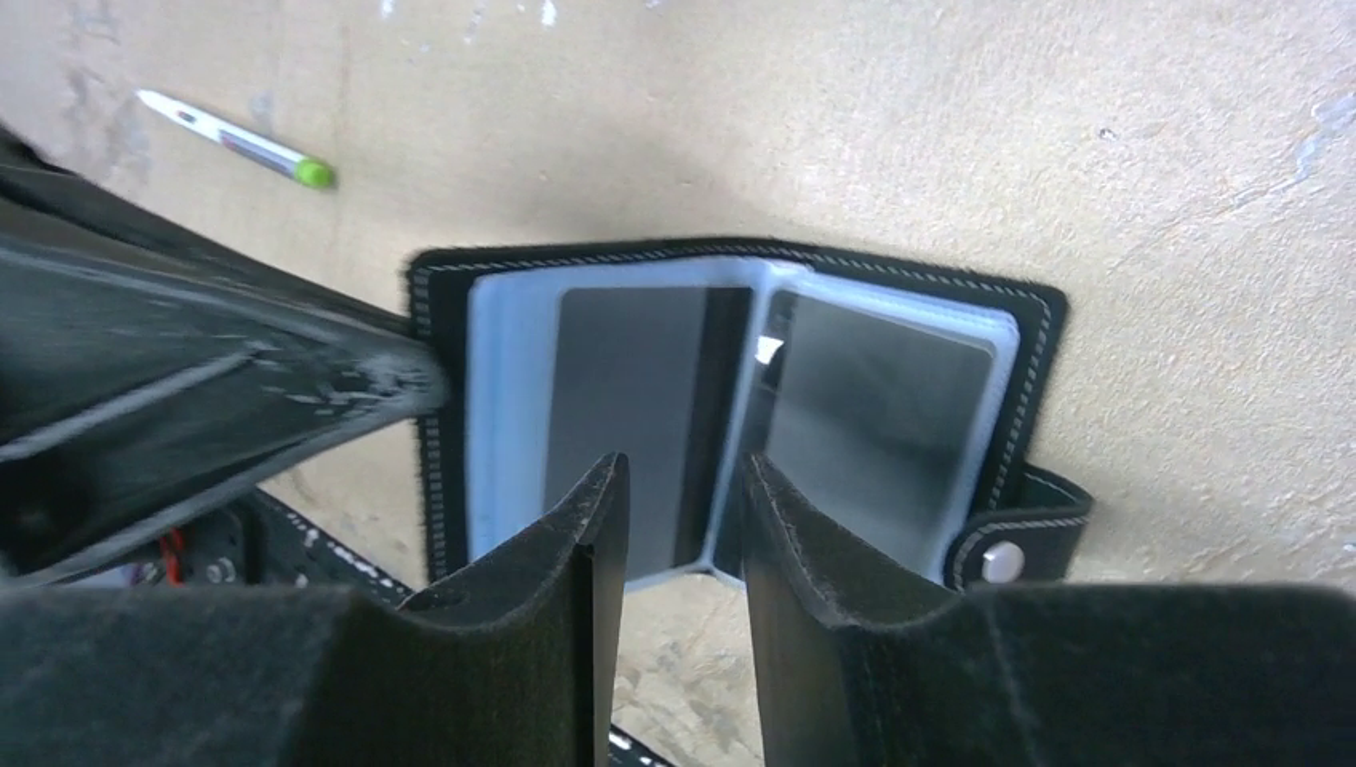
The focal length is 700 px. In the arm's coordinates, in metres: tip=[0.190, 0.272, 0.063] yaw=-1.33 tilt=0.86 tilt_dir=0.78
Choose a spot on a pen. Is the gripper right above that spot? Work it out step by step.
Pen: pixel (303, 168)
Where the gripper would land: (764, 426)
Gap right in the picture ≈ -0.187 m
Gap up in the picture ≈ 0.077 m
Picture right, in the arm's axes = (cos(yaw), sin(yaw)) = (cos(-1.33), sin(-1.33)) = (0.238, -0.971)
Picture up, in the arm's axes = (-sin(yaw), cos(yaw)) = (0.971, 0.238)
Move = gap right × picture right + gap up × picture up = -0.187 × (0.238, -0.971) + 0.077 × (0.971, 0.238) = (0.030, 0.200) m
Target = tip + move = (0.190, 0.272) + (0.030, 0.200) = (0.220, 0.472) m
Distance to move = √(0.030² + 0.200²) = 0.202 m
Lined up (within 0.02 m)? 0.202 ≥ 0.02, so no
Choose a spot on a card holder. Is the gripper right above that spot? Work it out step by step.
Card holder: pixel (694, 352)
Where the gripper would land: (764, 426)
Gap right in the picture ≈ -0.010 m
Gap up in the picture ≈ 0.021 m
Picture right, in the arm's axes = (cos(yaw), sin(yaw)) = (cos(-1.33), sin(-1.33)) = (0.238, -0.971)
Picture up, in the arm's axes = (-sin(yaw), cos(yaw)) = (0.971, 0.238)
Move = gap right × picture right + gap up × picture up = -0.010 × (0.238, -0.971) + 0.021 × (0.971, 0.238) = (0.018, 0.015) m
Target = tip + move = (0.190, 0.272) + (0.018, 0.015) = (0.208, 0.287) m
Distance to move = √(0.018² + 0.015²) = 0.023 m
Lined up (within 0.02 m)? 0.023 ≥ 0.02, so no
